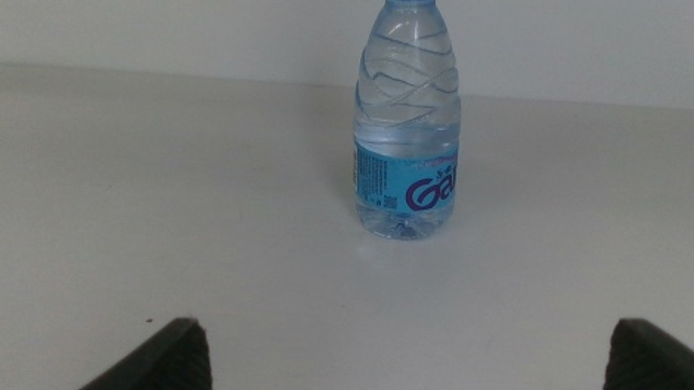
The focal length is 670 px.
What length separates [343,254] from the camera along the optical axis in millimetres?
414

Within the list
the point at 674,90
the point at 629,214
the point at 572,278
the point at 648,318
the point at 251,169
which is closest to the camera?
the point at 648,318

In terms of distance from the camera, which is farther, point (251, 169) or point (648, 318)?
point (251, 169)

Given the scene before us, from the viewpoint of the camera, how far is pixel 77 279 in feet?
1.300

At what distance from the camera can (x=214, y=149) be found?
535 mm

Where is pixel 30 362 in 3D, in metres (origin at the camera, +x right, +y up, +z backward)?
(-0.156, -0.083, -0.341)

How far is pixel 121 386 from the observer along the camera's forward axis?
92 mm

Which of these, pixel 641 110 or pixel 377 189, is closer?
pixel 377 189

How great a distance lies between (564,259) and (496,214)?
60 millimetres

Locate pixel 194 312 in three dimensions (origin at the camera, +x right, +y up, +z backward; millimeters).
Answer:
(-83, -64, -370)

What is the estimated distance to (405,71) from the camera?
370 millimetres

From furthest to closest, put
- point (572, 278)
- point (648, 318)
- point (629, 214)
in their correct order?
point (629, 214) > point (572, 278) > point (648, 318)

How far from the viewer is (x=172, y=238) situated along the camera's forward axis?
1.411 feet

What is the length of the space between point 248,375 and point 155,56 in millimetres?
427

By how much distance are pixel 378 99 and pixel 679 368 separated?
30.0 cm

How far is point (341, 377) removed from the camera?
12.97 inches

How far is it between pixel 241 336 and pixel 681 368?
28.5 cm

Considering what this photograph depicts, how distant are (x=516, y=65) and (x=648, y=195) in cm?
19.3

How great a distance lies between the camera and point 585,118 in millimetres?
585

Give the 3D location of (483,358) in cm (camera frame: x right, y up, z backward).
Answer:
(6.9, -8.3, -33.9)

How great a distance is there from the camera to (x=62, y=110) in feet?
1.959

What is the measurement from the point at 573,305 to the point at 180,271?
0.228 m
